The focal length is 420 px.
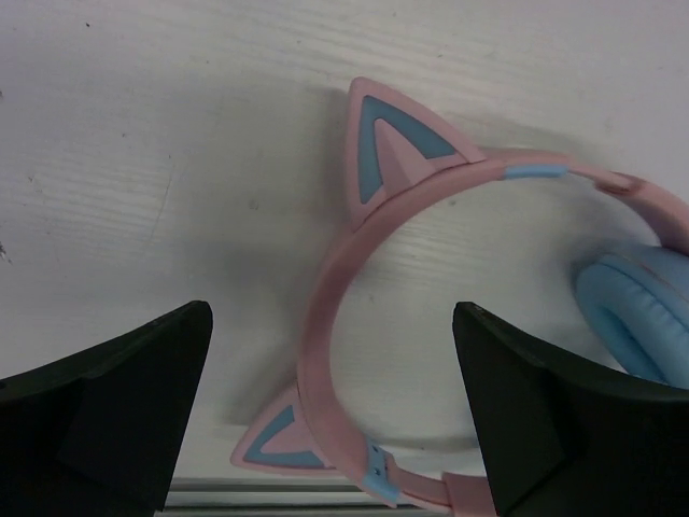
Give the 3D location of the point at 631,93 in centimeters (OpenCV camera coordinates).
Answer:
(12.7, -7.6, 18.6)

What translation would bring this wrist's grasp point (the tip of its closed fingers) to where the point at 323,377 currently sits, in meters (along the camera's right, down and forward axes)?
(-0.005, 0.033, 0.033)

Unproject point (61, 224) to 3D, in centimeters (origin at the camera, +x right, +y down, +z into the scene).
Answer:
(-11.0, -1.5, 16.0)

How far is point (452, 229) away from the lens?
0.192m

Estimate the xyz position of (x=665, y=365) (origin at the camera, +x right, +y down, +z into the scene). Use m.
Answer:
(0.122, 0.039, 0.159)

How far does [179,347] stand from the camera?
12.6cm

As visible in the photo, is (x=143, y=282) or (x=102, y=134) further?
(x=143, y=282)

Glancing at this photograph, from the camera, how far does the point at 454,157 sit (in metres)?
0.148

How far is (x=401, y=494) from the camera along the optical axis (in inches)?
7.86

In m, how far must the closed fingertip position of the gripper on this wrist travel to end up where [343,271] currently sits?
0.017

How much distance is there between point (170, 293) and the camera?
178 mm

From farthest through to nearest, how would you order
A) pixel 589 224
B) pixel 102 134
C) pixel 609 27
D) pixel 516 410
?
1. pixel 589 224
2. pixel 609 27
3. pixel 102 134
4. pixel 516 410

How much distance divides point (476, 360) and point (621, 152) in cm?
14.0

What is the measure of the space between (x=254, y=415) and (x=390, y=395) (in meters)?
0.069

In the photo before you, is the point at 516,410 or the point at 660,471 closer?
the point at 660,471

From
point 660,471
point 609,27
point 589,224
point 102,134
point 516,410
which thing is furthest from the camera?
point 589,224

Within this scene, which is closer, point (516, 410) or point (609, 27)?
point (516, 410)

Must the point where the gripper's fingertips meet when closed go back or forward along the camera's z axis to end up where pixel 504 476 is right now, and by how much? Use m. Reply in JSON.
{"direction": "back", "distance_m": 0.044}

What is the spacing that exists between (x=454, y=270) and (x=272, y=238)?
0.284 feet

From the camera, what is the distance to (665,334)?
158 mm

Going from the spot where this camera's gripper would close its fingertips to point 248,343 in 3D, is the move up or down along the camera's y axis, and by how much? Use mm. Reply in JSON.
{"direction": "down", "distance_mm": 20}

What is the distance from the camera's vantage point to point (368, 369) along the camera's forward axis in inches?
8.27

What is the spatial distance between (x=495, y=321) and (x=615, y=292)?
9.6 cm

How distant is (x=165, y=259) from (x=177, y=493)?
0.421ft

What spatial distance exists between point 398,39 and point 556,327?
16.4 centimetres

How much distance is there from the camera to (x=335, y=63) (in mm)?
159

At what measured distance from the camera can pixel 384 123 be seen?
0.474 feet
